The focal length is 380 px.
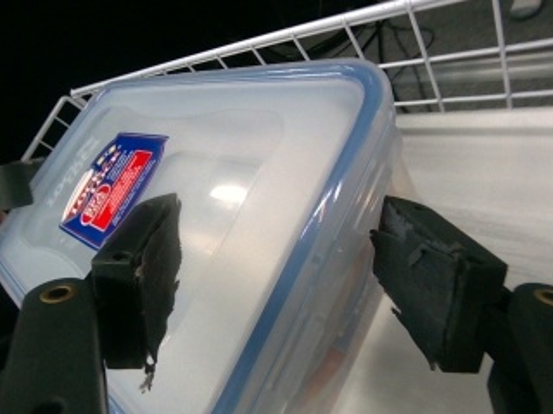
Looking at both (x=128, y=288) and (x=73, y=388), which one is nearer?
(x=73, y=388)

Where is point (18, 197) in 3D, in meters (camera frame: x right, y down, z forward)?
(-0.139, -0.005, 0.189)

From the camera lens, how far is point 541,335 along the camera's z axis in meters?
0.061

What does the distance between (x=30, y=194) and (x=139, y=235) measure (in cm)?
15.7

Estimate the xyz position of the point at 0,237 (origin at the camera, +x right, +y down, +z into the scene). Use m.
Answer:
(-0.181, 0.020, 0.229)

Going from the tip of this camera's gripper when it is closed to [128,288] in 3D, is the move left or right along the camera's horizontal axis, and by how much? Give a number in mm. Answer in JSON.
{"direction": "left", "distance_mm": 27}

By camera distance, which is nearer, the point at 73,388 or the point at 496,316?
the point at 73,388

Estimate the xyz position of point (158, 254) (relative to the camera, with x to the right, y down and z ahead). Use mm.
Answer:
(-27, 11, 84)

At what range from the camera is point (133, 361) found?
0.076 m

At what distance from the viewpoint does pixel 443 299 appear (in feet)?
0.258

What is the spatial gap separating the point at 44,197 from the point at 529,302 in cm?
25.5

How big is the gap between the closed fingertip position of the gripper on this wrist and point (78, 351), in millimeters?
67

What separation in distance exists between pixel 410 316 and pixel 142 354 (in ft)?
0.200

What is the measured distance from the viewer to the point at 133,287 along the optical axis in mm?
71

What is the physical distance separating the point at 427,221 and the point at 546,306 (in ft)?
0.092

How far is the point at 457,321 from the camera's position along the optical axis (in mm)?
77

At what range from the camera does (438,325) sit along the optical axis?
0.081 meters

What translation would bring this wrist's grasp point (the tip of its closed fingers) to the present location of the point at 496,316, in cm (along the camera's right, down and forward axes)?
(4.2, 1.4, -4.0)

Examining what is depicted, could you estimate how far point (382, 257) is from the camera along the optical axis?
10.8 centimetres

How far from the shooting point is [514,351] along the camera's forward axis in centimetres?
6.9

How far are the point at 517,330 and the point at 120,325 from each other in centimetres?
7.2

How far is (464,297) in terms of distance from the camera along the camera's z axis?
75 mm
